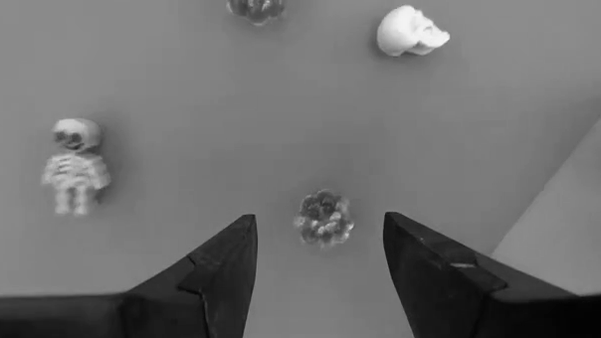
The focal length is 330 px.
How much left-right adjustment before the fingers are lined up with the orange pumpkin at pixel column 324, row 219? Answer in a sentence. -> It comes to 4 millimeters to the right.
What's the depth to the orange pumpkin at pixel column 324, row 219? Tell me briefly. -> About 129 millimeters.
